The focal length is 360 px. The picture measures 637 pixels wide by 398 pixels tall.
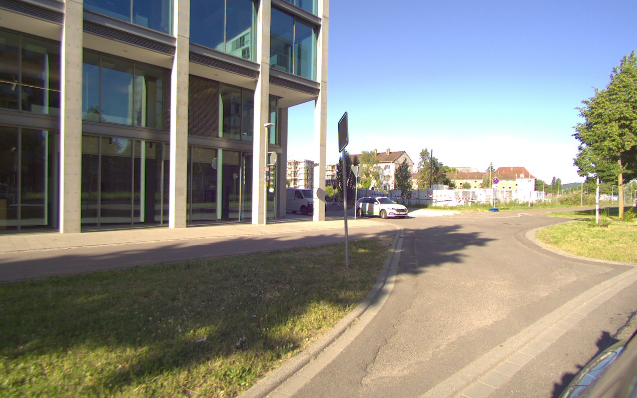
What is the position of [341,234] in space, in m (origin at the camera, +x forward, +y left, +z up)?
(14.08, -0.89, -1.33)

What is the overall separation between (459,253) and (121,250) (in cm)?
892

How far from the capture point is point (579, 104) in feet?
79.6

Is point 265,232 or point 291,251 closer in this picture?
point 291,251

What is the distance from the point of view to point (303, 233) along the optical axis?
14145 millimetres

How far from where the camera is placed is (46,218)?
12.8 meters

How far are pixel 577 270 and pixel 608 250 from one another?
329 cm

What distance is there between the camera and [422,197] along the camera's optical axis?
37.4 meters

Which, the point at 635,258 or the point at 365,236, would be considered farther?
the point at 365,236

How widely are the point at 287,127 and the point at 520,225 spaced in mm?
14179

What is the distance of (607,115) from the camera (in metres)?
23.0

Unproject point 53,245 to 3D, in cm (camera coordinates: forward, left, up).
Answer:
(934, 709, -119)

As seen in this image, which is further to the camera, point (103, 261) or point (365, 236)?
point (365, 236)

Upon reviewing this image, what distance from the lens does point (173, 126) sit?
14.3 metres

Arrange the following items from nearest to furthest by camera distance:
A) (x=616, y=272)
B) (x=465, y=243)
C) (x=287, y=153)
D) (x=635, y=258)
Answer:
(x=616, y=272), (x=635, y=258), (x=465, y=243), (x=287, y=153)

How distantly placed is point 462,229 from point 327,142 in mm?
8185

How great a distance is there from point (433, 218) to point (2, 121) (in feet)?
73.7

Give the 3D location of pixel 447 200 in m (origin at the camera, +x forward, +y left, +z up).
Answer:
(36.45, -12.84, -0.12)

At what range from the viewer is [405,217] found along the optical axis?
24.8 metres

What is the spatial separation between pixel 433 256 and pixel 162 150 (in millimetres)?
12237

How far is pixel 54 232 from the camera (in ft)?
40.8

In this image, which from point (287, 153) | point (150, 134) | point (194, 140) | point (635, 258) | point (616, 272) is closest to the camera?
point (616, 272)

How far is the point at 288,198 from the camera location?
2779 cm
